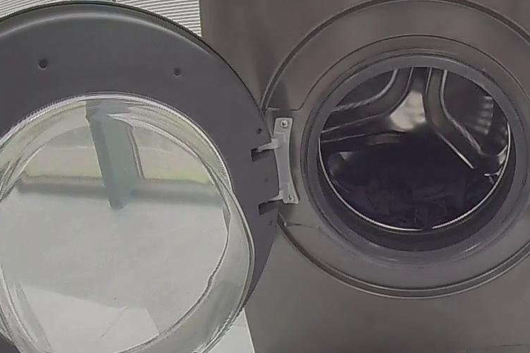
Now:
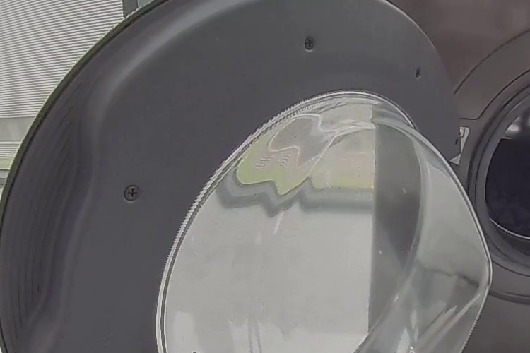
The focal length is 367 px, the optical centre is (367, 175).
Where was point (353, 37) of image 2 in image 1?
[87, 52]
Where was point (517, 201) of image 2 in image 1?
[394, 192]
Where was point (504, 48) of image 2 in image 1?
[314, 39]
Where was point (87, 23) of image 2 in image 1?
hidden
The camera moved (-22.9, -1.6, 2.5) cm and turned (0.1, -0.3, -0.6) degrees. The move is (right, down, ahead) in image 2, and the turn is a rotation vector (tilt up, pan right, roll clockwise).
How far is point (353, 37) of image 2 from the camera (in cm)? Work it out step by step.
In image 1: (87, 52)
Lens distortion: too large to triangulate
Estimated depth ≈ 23.5 cm
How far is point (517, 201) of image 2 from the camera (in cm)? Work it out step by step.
In image 1: (394, 192)
Lens distortion: too large to triangulate
Estimated depth ≈ 66.0 cm
